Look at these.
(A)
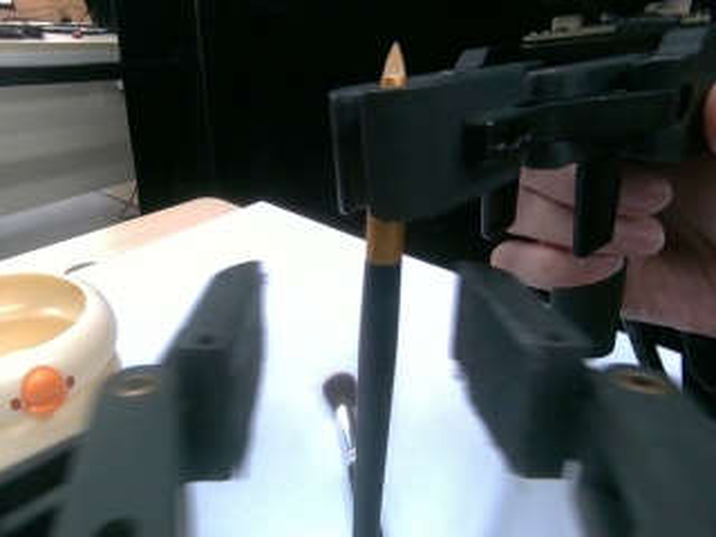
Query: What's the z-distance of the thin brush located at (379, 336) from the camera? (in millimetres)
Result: 92mm
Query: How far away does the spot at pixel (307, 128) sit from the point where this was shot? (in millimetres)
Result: 1253mm
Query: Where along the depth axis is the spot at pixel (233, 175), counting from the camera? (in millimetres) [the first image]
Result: 1492mm
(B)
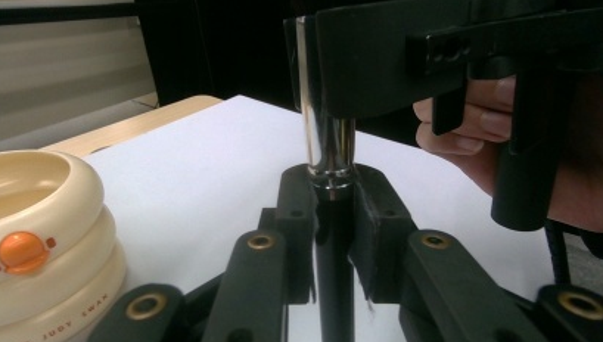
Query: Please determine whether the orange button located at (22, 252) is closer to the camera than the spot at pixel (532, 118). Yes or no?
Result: No
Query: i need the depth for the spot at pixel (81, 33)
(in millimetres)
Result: 1343mm
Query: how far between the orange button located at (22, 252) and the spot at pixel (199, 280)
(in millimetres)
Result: 120mm
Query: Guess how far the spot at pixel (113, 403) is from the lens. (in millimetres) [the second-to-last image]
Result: 62mm
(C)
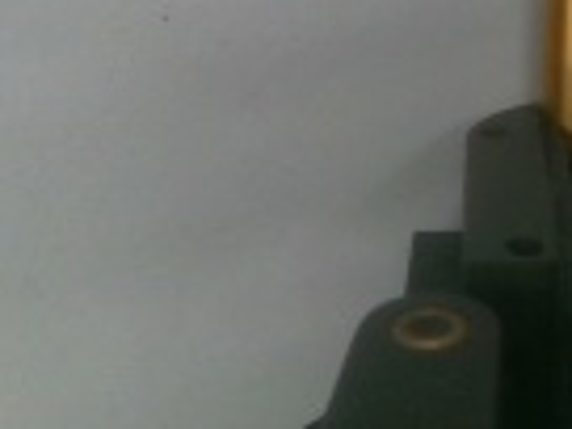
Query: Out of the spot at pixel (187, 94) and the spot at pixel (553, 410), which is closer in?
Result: The spot at pixel (553, 410)
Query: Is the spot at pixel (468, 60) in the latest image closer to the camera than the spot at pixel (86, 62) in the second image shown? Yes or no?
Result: Yes
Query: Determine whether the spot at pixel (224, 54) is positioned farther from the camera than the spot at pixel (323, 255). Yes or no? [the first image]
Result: Yes
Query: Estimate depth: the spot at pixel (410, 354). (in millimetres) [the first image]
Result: 405mm
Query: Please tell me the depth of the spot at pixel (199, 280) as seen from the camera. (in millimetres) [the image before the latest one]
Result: 250mm
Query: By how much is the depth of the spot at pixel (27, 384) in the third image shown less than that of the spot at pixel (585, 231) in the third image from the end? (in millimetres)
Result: 31mm
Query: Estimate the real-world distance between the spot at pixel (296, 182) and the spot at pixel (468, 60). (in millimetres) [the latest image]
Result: 24mm
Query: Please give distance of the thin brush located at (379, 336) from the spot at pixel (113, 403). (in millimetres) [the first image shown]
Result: 48mm
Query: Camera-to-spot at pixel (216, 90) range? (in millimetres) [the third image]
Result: 104mm
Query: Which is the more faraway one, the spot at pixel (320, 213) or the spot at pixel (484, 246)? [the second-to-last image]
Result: The spot at pixel (484, 246)
